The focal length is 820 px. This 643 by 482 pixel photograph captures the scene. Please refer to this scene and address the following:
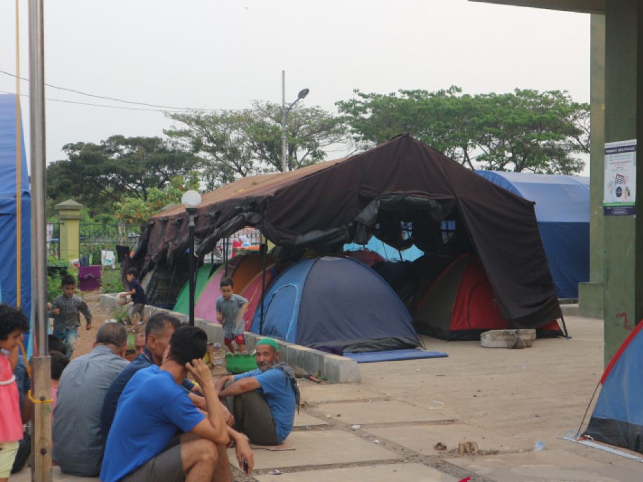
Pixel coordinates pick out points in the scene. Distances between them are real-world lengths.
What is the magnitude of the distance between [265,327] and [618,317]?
23.3 feet

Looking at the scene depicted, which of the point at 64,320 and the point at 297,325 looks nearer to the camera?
the point at 64,320

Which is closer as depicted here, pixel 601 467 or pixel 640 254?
pixel 601 467

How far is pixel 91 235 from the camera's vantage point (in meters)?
32.7

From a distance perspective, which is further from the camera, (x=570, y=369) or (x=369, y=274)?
(x=369, y=274)

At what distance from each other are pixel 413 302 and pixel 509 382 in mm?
5623

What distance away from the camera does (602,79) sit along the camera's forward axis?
62.4 feet

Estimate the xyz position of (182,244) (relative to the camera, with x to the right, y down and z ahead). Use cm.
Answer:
(-310, 7, 1829)

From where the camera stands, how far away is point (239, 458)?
211 inches

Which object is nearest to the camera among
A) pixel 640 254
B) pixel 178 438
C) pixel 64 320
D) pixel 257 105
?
pixel 178 438

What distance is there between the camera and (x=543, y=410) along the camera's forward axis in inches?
355

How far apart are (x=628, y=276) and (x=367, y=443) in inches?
130

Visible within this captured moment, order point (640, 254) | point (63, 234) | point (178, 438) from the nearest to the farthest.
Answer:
point (178, 438) → point (640, 254) → point (63, 234)

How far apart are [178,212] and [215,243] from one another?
15.6 ft

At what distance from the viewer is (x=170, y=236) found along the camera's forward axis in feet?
64.2

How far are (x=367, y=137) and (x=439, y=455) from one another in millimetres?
37543

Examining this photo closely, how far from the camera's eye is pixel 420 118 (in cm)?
4222

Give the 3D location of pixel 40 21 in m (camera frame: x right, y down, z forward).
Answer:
(-1.83, -1.43, 5.34)

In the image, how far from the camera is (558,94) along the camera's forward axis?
41045 millimetres

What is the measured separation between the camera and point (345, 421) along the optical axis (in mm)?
8404

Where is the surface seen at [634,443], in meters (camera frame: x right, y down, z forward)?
(2.73, 1.77, 7.09)

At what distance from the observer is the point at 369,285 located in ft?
46.2

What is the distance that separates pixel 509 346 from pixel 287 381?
7.90m
